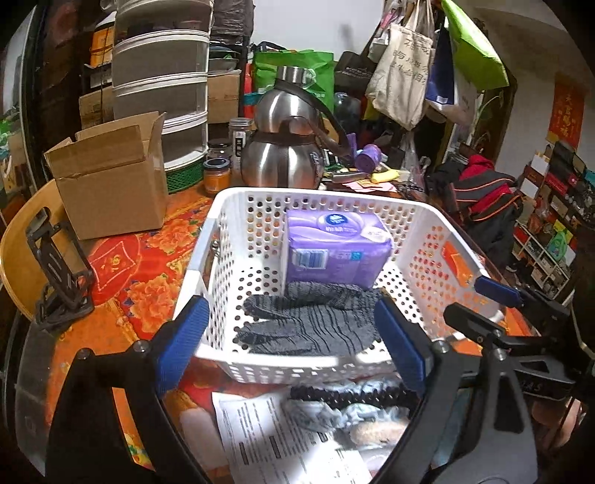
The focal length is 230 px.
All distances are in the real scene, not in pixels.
the spot at (150, 129) / the spot at (359, 357) distance = 382 mm
pixel of the purple tissue pack = (334, 249)
lens-to-spot at (304, 97) distance = 341 mm
white perforated basket in view = yes
grey knitted glove pixel = (308, 324)
